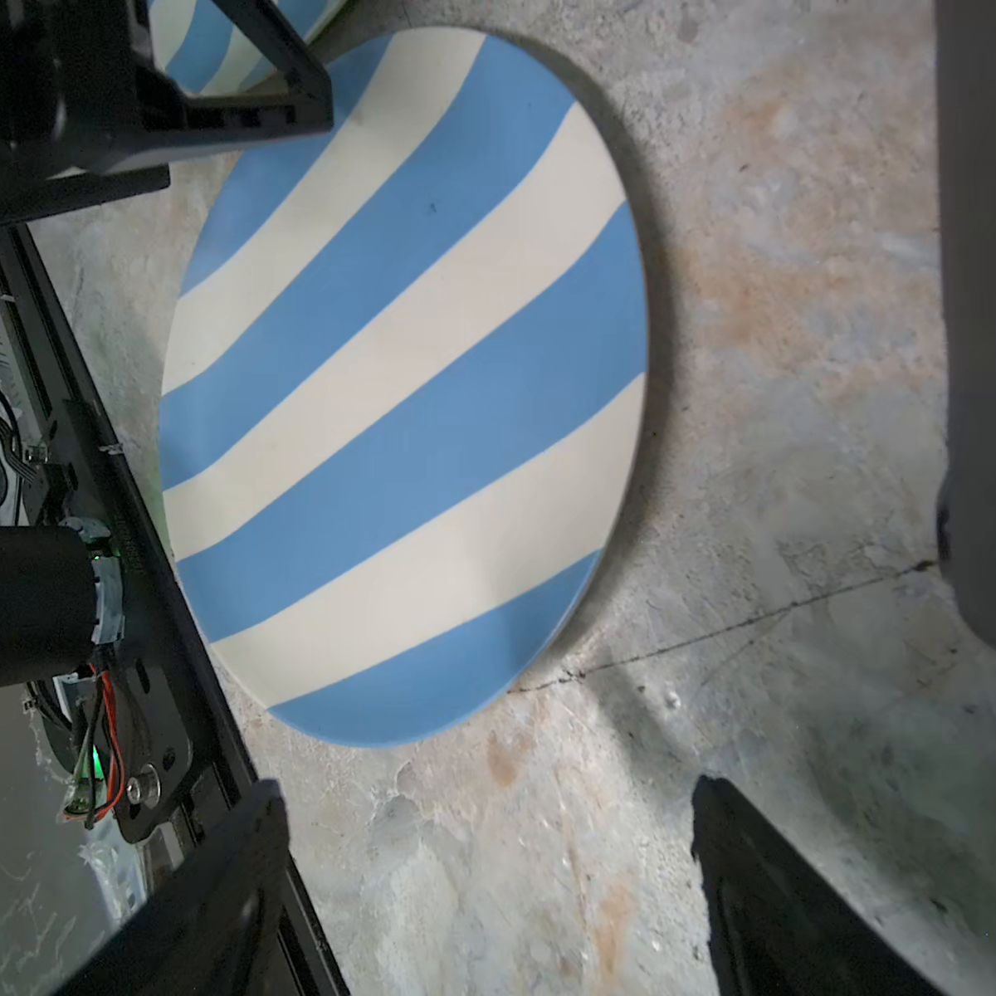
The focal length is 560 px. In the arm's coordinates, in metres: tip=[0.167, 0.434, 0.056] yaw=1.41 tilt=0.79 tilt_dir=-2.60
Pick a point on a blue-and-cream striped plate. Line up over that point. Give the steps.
Blue-and-cream striped plate: at (406, 361)
Spot straight below the gripper: (593, 735)
Offset right in the picture ≈ -0.056 m
Offset up in the picture ≈ 0.096 m
Picture right, in the arm's axes = (cos(yaw), sin(yaw)) = (cos(1.41), sin(1.41)) = (0.160, 0.987)
Picture up, in the arm's axes = (-sin(yaw), cos(yaw)) = (-0.987, 0.160)
Move = offset right · picture right + offset up · picture up = -0.056 · (0.160, 0.987) + 0.096 · (-0.987, 0.160) = (-0.104, -0.040) m
New position = tip + move = (0.167, 0.434) + (-0.104, -0.040) = (0.063, 0.394) m
Length of the move = √((-0.104)² + (-0.040)²) = 0.111 m
Lined up before the move (within 0.02 m)? 0.111 ≥ 0.02, so no
